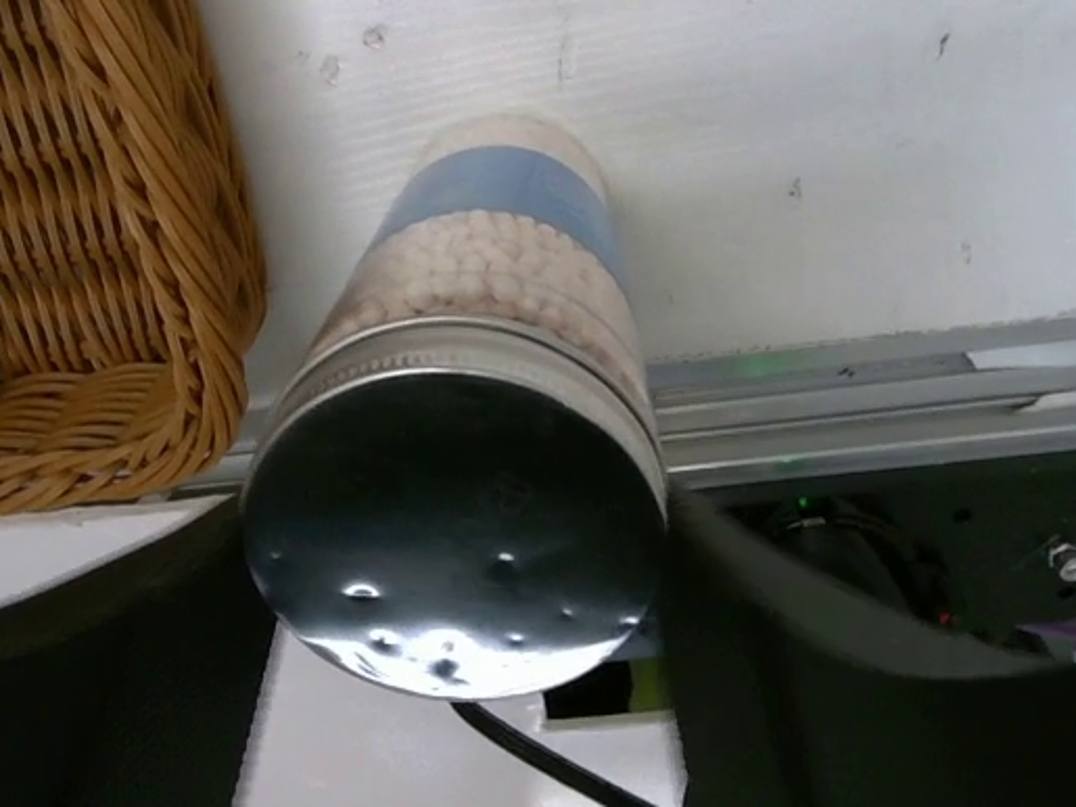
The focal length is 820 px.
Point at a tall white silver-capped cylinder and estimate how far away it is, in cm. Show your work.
Position in the image: (456, 494)
Endpoints: (261, 448), (644, 381)
Size in the image = √((644 - 261)² + (448 - 381)²) = 389 px
Real size ≈ 5.2 cm
Distance = focal length × real size / size in the image = 820 × 5.2 / 389 = 11.0 cm
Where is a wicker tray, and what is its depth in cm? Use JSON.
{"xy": [53, 264], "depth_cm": 23.8}
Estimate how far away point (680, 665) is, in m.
0.117
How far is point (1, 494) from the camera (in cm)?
21.4
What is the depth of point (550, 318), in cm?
11.1
